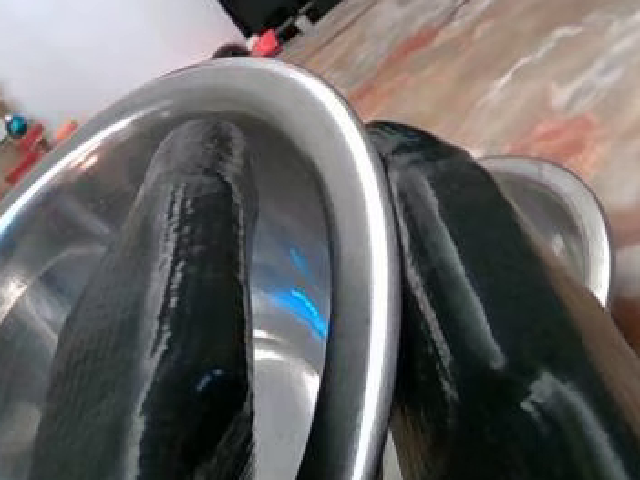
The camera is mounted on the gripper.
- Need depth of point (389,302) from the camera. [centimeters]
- It's 7.1 centimeters away.
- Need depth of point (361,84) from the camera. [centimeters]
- It's 55.4 centimeters away.
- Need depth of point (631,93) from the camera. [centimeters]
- It's 31.1 centimeters away.
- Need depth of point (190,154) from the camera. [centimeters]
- It's 8.6 centimeters away.
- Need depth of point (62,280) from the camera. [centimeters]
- It's 15.5 centimeters away.
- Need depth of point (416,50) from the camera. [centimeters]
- It's 53.0 centimeters away.
